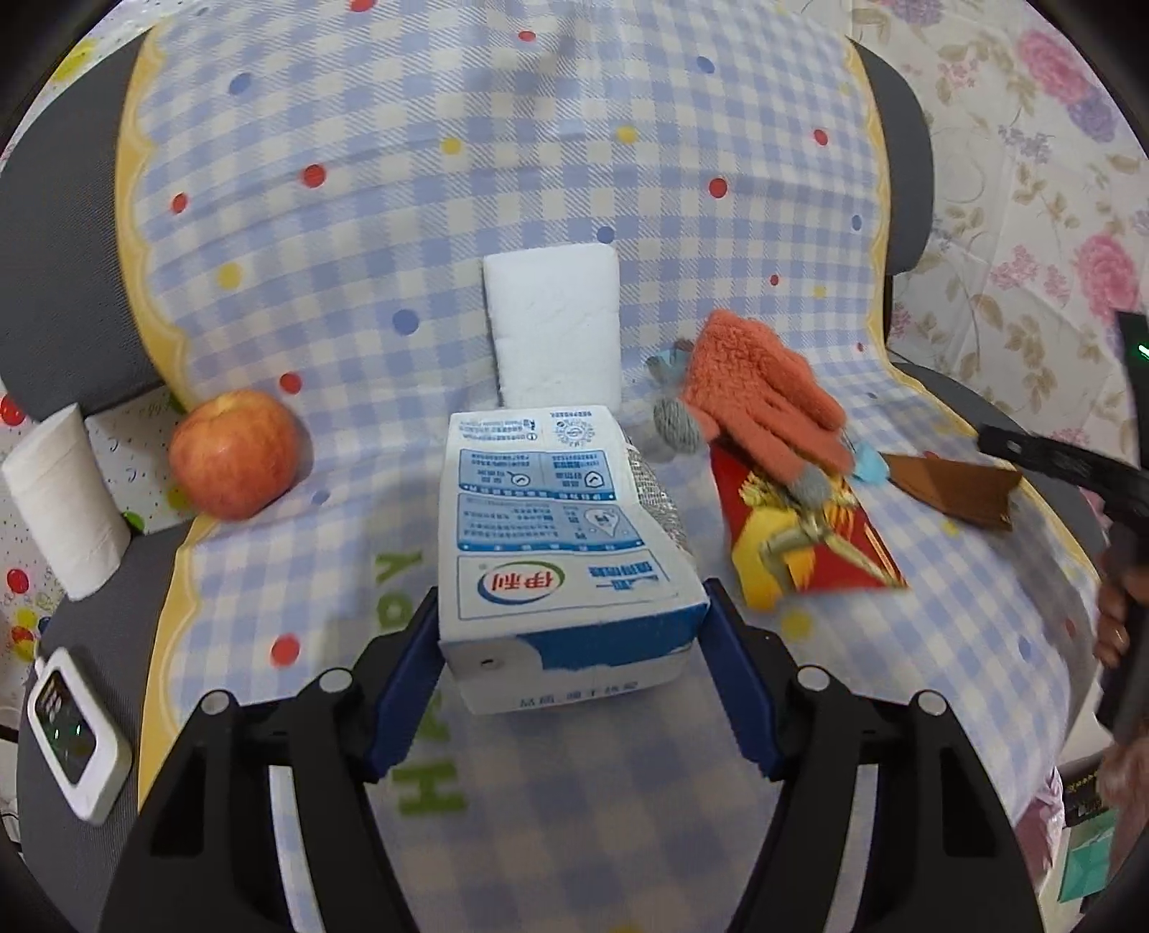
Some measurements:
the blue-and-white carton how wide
6.4 cm.
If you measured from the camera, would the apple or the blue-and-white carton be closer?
The blue-and-white carton.
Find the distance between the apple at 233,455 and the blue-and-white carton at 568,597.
18.9 cm.
